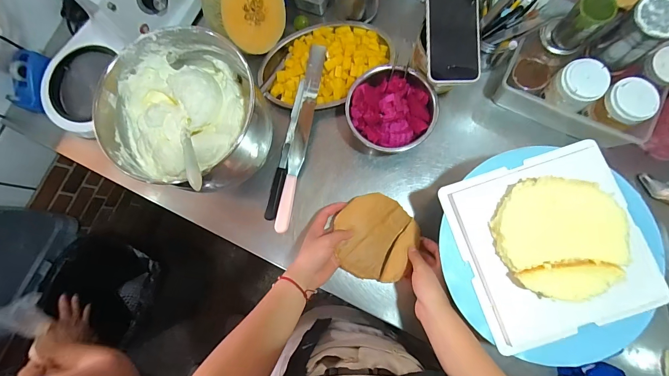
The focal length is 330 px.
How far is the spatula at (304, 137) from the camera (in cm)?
62.8
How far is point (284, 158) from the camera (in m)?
0.620
